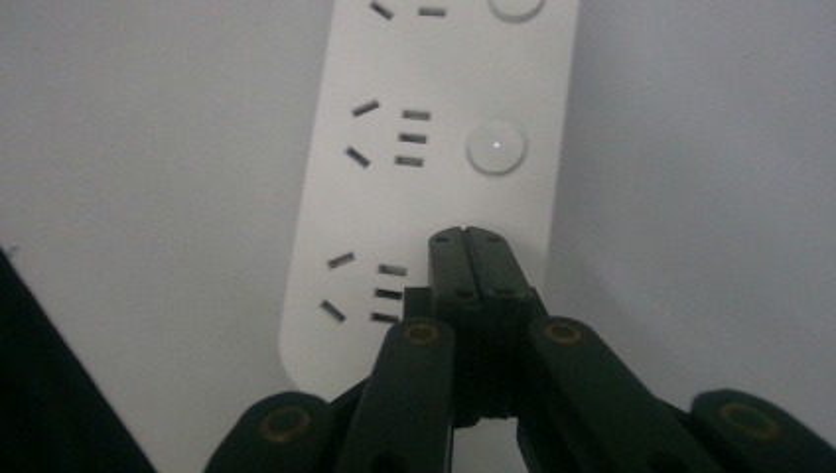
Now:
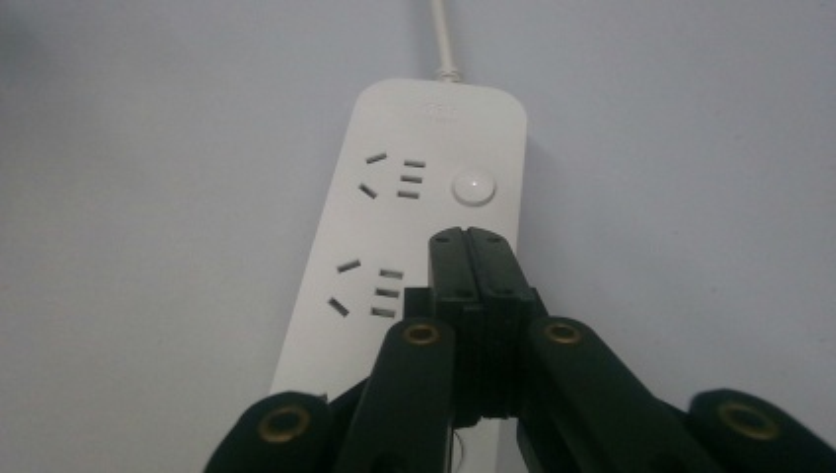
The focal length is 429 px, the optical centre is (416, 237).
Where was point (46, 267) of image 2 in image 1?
[70, 26]
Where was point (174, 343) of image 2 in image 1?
[215, 93]
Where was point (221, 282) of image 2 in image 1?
[252, 27]
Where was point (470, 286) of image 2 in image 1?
on the gripper
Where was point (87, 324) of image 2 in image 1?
[127, 81]
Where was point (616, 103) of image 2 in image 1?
out of view
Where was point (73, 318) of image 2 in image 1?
[112, 76]
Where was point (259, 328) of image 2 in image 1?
[299, 71]
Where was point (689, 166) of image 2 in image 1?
out of view
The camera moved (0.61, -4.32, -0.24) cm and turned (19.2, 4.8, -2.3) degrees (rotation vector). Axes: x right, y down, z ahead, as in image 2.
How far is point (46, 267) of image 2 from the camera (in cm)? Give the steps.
In image 1: (70, 26)
Lens distortion: small
With the camera's turn undone = (70, 26) rotated by (-19.2, -4.8, 2.3) degrees = (54, 163)
Shift in y = 163 - 267 = -104 px
Pixels from centre = 163 - 237 = -74 px
Depth = (focal length * move down - pixels from centre * move ahead) / shift = (429 * (-4.32) - (-74) * (-0.24)) / (-104) = (-1853.28 - 17.76) / (-104) = -1871.04 / (-104) = 18.0 cm
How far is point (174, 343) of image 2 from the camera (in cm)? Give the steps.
In image 1: (215, 93)
Lens distortion: small
With the camera's turn undone = (215, 93) rotated by (-19.2, -4.8, 2.3) degrees = (185, 231)
Shift in y = 231 - 343 = -112 px
Pixels from centre = 231 - 237 = -6 px
Depth = (focal length * move down - pixels from centre * move ahead) / shift = (429 * (-4.32) - (-6) * (-0.24)) / (-112) = (-1853.28 - 1.44) / (-112) = -1854.72 / (-112) = 16.6 cm
